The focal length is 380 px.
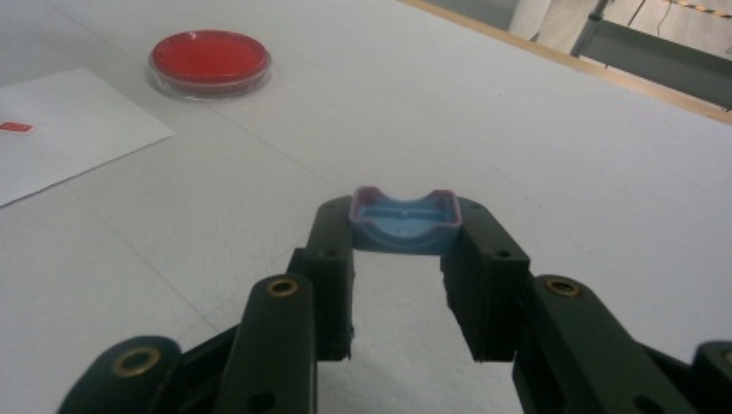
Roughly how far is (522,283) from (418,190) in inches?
5.57

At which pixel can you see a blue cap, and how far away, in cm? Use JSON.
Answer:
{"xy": [401, 223], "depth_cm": 8.0}

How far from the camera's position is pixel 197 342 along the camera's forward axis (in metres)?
0.136

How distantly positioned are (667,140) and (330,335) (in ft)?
1.107

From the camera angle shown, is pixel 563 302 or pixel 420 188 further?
pixel 420 188

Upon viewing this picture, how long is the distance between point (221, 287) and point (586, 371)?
0.449ft

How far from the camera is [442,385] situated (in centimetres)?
13.7

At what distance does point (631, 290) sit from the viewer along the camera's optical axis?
0.595ft

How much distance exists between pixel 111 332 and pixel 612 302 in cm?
21.1

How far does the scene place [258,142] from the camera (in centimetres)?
22.1

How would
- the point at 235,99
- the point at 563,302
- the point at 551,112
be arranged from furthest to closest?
1. the point at 551,112
2. the point at 235,99
3. the point at 563,302

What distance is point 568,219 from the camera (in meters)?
0.211

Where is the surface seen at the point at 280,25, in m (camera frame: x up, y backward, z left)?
(0.168, -0.345, 0.078)

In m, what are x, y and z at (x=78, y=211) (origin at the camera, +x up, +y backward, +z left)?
(-0.002, -0.169, 0.131)

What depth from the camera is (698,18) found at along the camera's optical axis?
1.634 m

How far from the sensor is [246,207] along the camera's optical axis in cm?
18.4

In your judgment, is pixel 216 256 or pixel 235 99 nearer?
pixel 216 256

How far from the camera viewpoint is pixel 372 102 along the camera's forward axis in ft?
0.888
